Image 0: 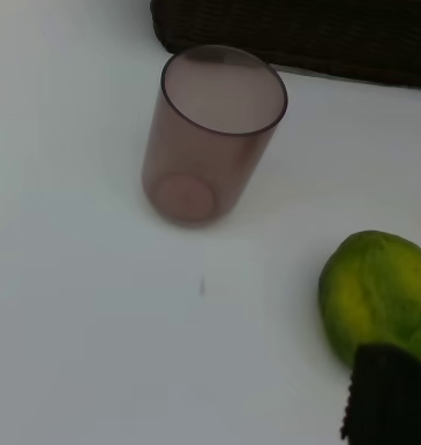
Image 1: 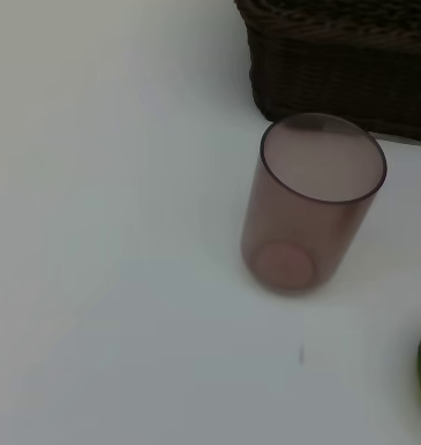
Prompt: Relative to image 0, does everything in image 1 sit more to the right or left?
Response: right

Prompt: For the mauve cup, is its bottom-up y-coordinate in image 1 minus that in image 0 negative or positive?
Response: negative

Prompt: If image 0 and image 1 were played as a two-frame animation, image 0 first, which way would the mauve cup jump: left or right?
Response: right

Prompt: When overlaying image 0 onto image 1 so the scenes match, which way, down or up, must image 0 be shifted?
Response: down

